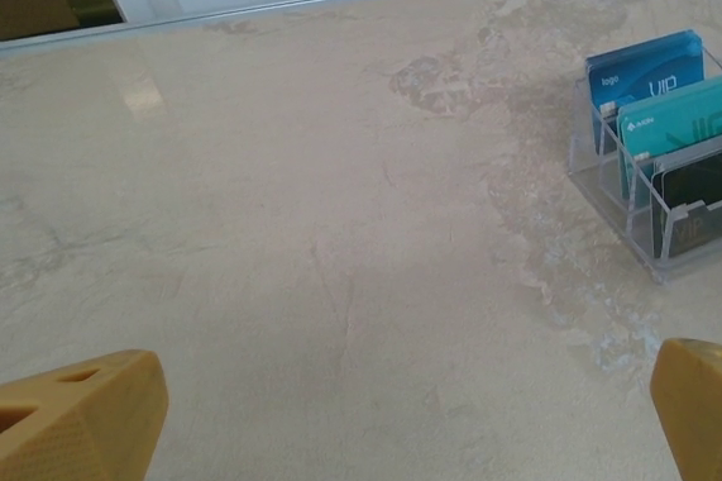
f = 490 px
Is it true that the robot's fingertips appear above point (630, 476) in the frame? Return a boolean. True
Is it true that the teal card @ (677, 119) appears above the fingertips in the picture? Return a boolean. True
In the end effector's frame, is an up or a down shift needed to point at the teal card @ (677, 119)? down
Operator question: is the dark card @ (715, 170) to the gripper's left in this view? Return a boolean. False
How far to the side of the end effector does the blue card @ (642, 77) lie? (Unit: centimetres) right by 15.1
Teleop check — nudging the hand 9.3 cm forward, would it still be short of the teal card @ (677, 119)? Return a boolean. True
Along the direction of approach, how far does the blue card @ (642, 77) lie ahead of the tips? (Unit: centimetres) 23.9
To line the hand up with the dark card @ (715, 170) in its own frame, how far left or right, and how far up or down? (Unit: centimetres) right by 18.0, then down by 4.4
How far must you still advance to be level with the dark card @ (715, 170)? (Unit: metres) 0.189
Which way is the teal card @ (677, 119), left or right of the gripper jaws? right
